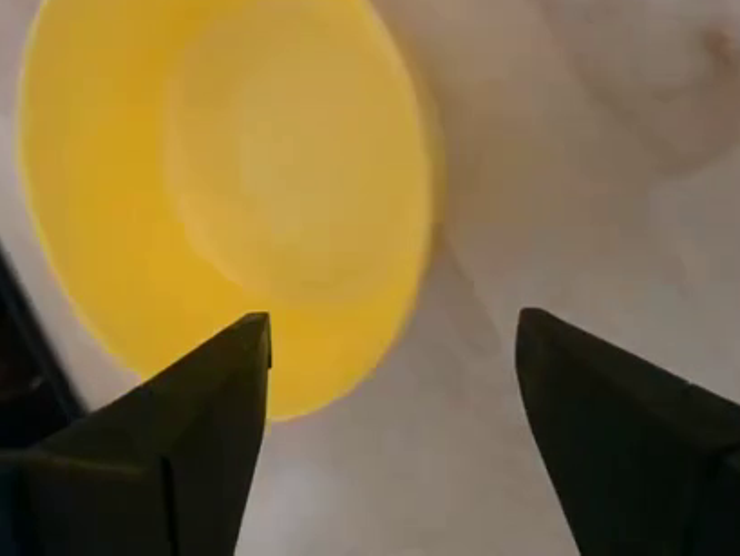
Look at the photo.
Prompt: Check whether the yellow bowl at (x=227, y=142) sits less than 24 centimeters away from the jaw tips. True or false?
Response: True.

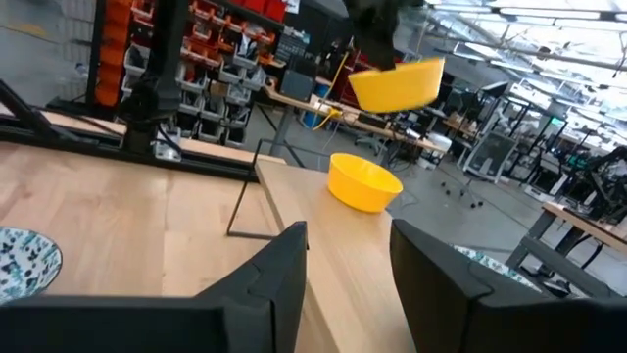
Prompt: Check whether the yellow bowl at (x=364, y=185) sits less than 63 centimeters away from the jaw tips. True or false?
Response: True.

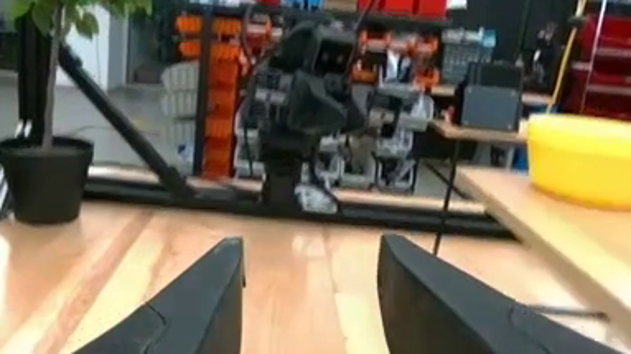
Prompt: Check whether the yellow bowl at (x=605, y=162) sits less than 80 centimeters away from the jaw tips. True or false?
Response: True.

